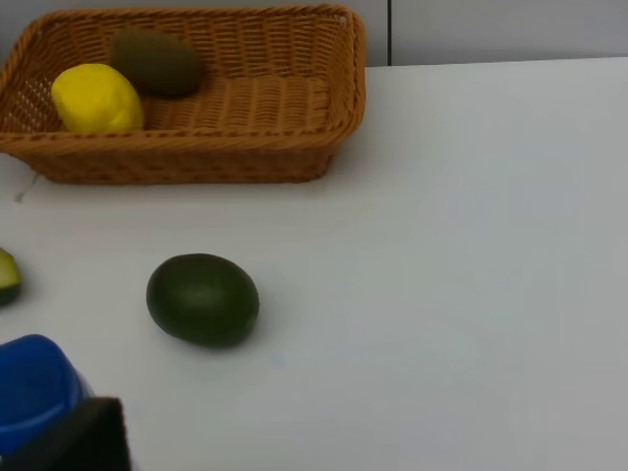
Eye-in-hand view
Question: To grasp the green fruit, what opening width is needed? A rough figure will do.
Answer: About 7 cm.

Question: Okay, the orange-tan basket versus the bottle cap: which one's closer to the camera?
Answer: The bottle cap, I think.

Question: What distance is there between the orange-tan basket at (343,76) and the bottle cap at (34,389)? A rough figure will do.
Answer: The distance is about 42 cm.

